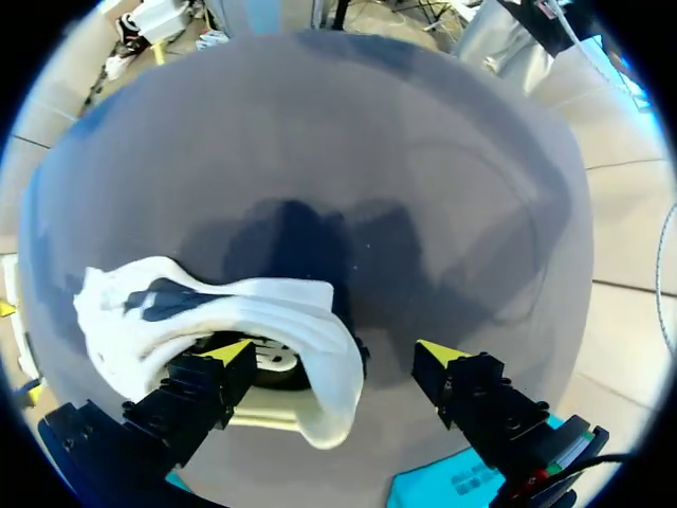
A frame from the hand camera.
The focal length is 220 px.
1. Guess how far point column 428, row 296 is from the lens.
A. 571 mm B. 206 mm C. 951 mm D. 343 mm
B
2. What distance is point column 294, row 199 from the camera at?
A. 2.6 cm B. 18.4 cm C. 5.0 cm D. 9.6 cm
B
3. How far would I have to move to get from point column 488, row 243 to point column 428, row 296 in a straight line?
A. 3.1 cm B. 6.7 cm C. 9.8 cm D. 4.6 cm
C
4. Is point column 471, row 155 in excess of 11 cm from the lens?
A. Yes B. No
A
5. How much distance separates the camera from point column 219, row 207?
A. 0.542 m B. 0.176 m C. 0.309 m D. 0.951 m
B
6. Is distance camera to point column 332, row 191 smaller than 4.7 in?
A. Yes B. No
B
